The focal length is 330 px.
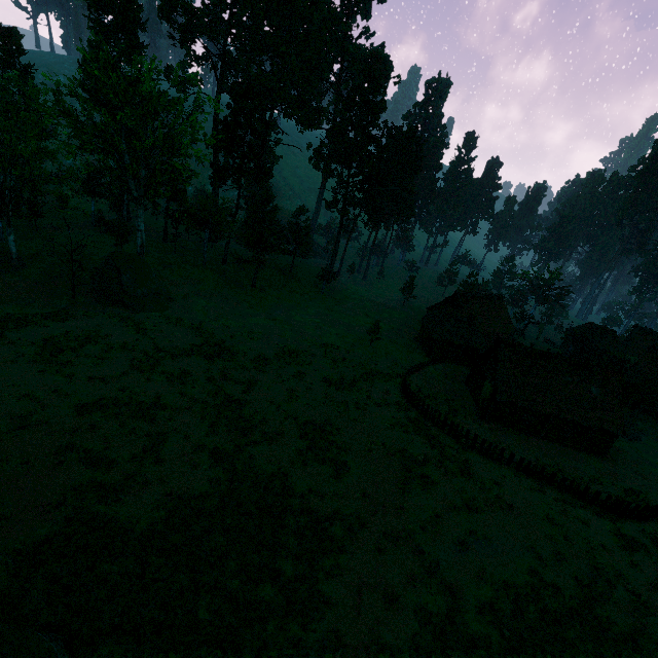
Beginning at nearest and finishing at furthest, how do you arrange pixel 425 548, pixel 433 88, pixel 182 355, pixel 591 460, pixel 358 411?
pixel 425 548 → pixel 358 411 → pixel 182 355 → pixel 591 460 → pixel 433 88

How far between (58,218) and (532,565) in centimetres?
7221

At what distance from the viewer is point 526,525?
18484mm

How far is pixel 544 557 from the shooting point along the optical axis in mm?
17188

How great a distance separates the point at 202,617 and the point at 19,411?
50.8ft

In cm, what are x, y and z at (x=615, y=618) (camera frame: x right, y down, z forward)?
(1328, 1342, 1526)

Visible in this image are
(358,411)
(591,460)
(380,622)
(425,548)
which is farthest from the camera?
(591,460)

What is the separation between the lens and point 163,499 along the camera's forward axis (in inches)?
632

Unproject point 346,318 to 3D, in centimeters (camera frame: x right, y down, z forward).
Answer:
(274, -164, 5003)

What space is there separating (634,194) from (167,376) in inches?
4174

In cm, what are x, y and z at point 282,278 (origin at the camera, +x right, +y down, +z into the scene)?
(-801, -871, 5631)

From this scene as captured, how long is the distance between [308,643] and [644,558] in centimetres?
1966

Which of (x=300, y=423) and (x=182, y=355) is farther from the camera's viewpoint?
(x=182, y=355)

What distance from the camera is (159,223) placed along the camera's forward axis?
2584 inches

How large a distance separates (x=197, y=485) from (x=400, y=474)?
1177cm

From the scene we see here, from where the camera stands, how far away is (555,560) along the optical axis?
17.1 meters

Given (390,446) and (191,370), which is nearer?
(390,446)

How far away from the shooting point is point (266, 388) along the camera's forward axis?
27.6 metres

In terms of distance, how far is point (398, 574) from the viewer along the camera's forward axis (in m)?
15.3

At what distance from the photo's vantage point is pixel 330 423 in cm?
2514

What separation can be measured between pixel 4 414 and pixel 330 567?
19219mm

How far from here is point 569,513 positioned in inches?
776

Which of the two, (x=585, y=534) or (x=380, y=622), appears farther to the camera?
(x=585, y=534)
